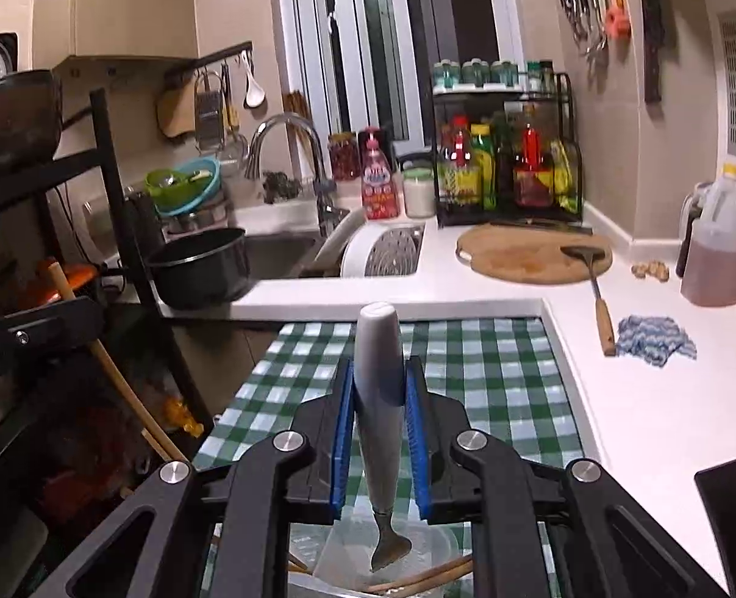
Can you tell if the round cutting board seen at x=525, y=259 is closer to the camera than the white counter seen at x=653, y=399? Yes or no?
no
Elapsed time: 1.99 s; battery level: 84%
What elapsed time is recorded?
1.99 s
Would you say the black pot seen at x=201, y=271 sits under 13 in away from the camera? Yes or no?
no
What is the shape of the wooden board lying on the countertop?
The wooden board is round.
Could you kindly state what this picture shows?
The picture shows a black gripper with blue-lined jaws holding a pale-handled utensil upright in a kitchen.
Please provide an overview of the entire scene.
The scene is a domestic kitchen with white countertops, a sink beneath a window, and a black rack holding bottles and jars. In the foreground, a two-jawed gripper holds a utensil with a pale handle above a clear plastic container. Dark shelving stands on the left, and various utensils hang on the walls.
